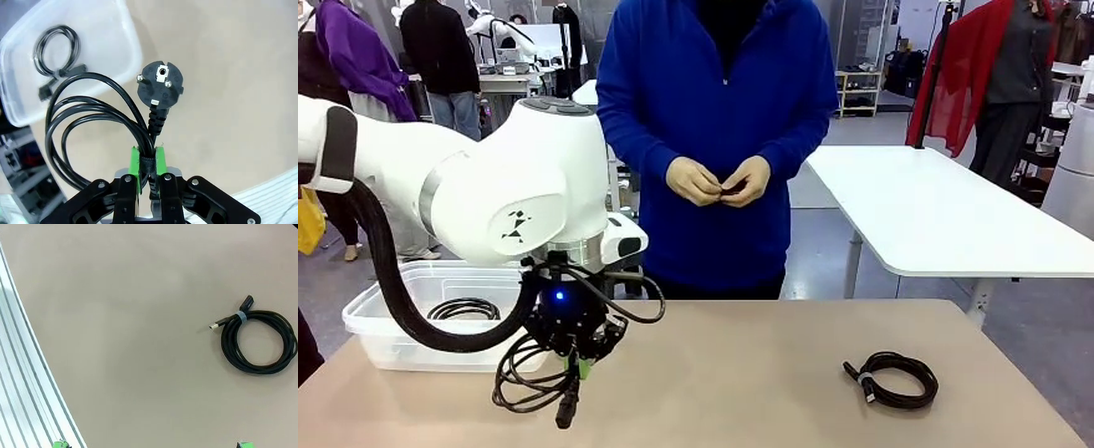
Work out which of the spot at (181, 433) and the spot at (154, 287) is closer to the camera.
spot at (181, 433)
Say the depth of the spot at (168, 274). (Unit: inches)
21.5
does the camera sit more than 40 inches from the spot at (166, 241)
No.
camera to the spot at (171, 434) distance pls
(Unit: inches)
16.6
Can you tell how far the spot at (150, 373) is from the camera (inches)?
18.4
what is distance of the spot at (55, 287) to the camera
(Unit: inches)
22.5
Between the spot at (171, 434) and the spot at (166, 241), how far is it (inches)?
15.1
